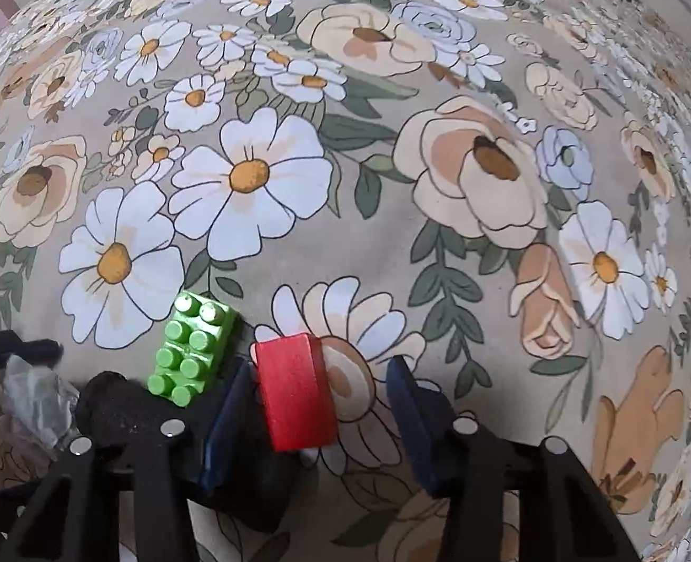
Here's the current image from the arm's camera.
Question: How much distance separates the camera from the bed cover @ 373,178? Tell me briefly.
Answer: Roughly 0.139 metres from the viewpoint.

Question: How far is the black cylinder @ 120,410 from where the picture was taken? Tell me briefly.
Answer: Estimated at 0.087 metres.

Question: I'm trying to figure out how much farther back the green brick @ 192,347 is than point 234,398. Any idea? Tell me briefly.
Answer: About 0.020 metres.

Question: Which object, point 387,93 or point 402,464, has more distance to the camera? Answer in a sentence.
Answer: Point 387,93 is more distant.

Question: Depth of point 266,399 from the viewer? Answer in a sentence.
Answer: The depth is 0.102 metres.

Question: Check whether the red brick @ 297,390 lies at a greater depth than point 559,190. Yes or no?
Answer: No.

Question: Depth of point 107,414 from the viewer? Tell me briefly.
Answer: 0.084 metres, roughly.

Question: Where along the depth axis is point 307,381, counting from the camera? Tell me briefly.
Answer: Depth: 0.103 metres.

